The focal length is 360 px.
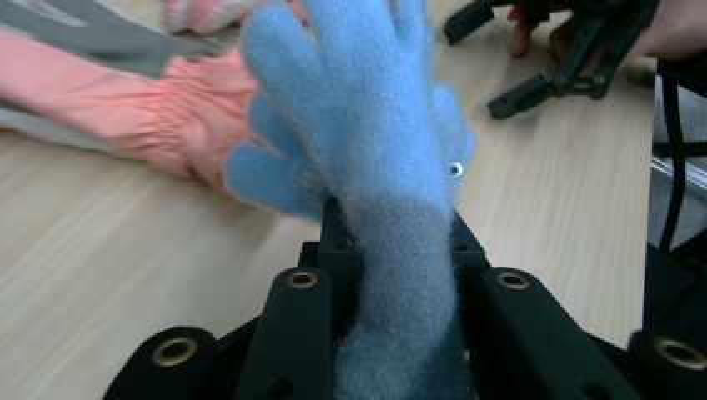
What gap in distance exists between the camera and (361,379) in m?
0.071

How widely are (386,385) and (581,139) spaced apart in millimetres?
286

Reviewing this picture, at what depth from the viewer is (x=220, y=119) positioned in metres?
0.173

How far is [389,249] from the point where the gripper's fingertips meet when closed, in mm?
35

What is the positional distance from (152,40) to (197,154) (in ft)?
0.280

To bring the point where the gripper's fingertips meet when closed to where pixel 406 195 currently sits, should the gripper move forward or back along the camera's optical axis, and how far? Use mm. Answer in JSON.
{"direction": "back", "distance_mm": 32}

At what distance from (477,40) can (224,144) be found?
0.252m

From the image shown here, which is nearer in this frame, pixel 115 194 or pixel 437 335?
pixel 437 335

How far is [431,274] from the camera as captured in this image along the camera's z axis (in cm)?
7.7

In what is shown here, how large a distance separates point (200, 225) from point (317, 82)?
13.5 centimetres

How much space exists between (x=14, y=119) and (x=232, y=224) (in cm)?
11.7

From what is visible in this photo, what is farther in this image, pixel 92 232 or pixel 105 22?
pixel 105 22

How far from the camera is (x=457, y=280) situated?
0.081 meters

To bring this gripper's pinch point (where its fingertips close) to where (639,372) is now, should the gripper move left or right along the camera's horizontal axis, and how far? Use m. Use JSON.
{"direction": "right", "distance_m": 0.036}

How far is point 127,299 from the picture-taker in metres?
0.174

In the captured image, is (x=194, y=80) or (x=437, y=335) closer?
(x=437, y=335)

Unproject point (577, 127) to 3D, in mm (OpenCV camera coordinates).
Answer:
(179, -58, 287)

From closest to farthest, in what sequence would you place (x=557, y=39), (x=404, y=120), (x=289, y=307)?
(x=289, y=307)
(x=404, y=120)
(x=557, y=39)

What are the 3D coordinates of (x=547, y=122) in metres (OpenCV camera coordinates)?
(0.153, -0.061, 0.284)

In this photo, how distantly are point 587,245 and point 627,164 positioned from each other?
93mm

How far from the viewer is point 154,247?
0.187 metres

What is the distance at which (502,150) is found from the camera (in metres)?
0.262

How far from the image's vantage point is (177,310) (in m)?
0.176

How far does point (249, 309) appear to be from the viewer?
0.182 m

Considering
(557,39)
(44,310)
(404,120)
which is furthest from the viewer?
(557,39)

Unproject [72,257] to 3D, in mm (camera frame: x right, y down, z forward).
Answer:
(-139, 28, 178)

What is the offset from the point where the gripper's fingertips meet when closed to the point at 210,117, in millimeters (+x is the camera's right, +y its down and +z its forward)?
(-78, -47, 61)
